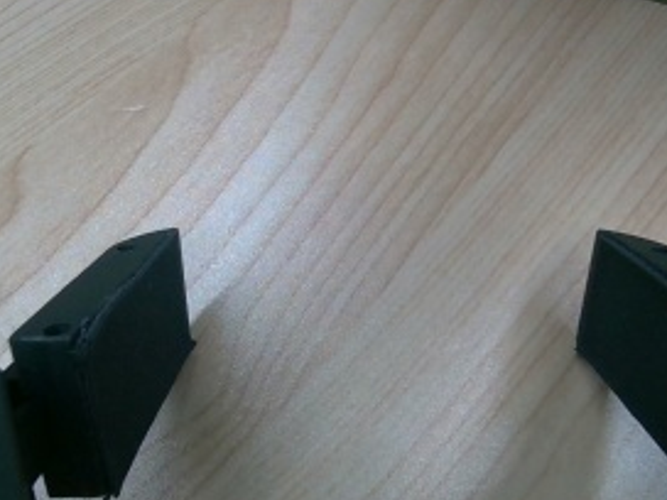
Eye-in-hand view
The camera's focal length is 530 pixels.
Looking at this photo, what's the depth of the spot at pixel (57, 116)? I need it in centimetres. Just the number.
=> 13.1
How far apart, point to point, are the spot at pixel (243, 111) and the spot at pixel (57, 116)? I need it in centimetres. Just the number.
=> 4.6
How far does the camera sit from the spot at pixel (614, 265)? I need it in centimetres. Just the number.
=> 8.1
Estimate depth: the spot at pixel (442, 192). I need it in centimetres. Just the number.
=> 11.8
